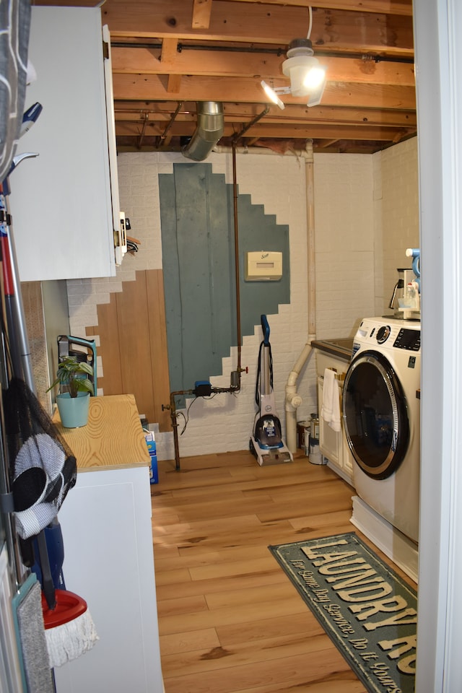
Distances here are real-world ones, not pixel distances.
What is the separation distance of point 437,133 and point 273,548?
2.44m

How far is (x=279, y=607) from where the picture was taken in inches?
97.0

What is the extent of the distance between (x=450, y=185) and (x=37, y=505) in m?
1.01

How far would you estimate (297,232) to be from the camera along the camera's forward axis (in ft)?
14.4

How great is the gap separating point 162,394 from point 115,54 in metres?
2.43

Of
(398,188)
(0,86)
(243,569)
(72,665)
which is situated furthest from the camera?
(398,188)

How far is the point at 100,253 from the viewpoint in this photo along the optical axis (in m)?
1.61

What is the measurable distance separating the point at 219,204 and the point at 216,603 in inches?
111

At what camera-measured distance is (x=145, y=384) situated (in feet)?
13.9

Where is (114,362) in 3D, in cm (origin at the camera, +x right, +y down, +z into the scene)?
(-88, 12, 418)

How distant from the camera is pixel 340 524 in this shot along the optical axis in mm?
3203

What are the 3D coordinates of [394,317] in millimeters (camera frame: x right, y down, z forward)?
(880, -153, 2992)

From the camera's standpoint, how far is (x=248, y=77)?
2.87m

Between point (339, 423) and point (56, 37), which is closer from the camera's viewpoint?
point (56, 37)

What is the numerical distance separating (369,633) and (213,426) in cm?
231

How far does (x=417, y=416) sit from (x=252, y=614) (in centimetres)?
113

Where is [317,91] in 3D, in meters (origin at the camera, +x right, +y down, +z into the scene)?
(0.39, -1.16, 2.52)

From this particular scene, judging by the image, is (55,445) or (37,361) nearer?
(55,445)

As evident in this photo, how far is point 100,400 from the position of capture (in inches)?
109

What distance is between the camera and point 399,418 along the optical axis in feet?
8.20

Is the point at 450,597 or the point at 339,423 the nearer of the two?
the point at 450,597

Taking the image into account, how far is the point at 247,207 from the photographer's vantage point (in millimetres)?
4266

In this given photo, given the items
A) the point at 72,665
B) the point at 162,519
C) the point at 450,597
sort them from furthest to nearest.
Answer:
the point at 162,519 > the point at 72,665 > the point at 450,597
